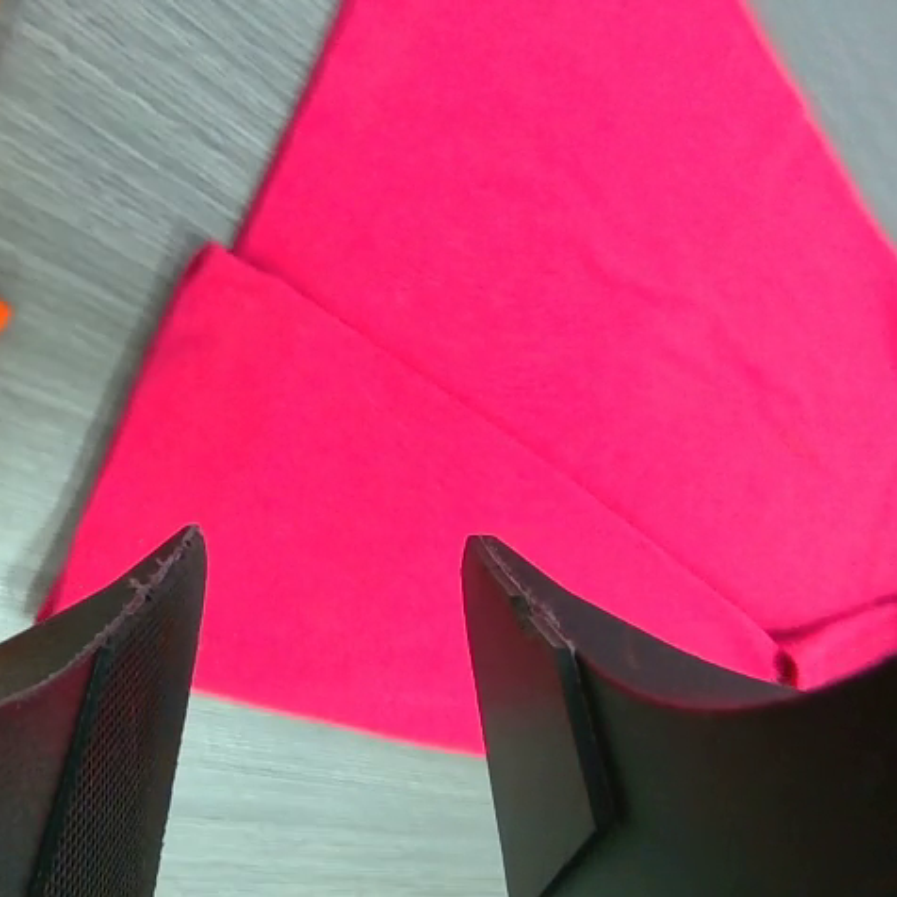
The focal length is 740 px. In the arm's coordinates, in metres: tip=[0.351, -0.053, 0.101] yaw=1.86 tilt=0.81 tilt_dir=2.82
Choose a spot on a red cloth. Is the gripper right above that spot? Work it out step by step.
Red cloth: at (637, 349)
Going straight down, the gripper lands at: (192, 457)
Gap right in the picture ≈ 0.194 m
Gap up in the picture ≈ 0.024 m
Picture right, in the arm's axes = (cos(yaw), sin(yaw)) = (cos(1.86), sin(1.86)) = (-0.285, 0.958)
Picture up, in the arm's axes = (-sin(yaw), cos(yaw)) = (-0.958, -0.285)
Move = gap right × picture right + gap up × picture up = 0.194 × (-0.285, 0.958) + 0.024 × (-0.958, -0.285) = (-0.078, 0.179) m
Goal = tip + move = (0.351, -0.053) + (-0.078, 0.179) = (0.273, 0.126) m
Length of the move = √((-0.078)² + 0.179²) = 0.195 m
Lined up (within 0.02 m)? 0.195 ≥ 0.02, so no
